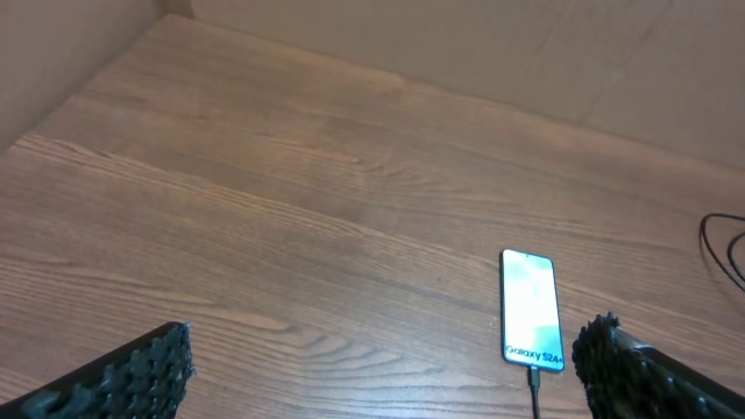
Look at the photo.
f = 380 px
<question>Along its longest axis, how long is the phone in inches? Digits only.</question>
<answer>6.0</answer>
